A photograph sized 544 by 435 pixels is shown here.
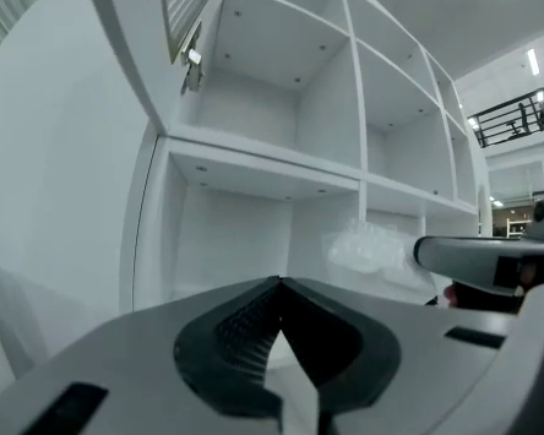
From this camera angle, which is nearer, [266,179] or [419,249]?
[419,249]

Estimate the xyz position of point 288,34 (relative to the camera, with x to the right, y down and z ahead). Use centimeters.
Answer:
(3.4, -40.4, 29.1)

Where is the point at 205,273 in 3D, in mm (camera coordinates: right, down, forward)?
(-158, 138, 435)

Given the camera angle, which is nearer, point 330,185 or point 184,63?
point 184,63

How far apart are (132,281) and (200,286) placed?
0.923 ft

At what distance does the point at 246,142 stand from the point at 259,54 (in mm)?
361

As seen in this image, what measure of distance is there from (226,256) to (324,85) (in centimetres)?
48.8

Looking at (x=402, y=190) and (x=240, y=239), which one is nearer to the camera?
(x=402, y=190)

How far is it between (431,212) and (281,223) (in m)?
0.581

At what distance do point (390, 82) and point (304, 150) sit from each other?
1.071 feet

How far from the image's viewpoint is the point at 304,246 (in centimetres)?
41.2

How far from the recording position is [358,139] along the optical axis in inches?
10.63

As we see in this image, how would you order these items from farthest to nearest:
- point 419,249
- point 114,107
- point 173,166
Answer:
point 114,107 > point 173,166 > point 419,249

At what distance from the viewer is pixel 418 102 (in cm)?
41.8

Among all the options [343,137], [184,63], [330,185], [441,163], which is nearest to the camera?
[184,63]

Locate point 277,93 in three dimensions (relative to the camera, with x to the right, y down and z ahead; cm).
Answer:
(1.4, -37.1, 47.9)

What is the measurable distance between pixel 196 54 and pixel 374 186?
341mm

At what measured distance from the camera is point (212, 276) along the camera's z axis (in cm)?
44.1

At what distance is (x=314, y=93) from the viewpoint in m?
0.412

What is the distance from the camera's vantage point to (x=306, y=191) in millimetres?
322

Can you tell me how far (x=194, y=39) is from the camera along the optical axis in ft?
0.481

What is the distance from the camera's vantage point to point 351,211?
0.920 feet

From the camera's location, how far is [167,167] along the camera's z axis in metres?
0.185
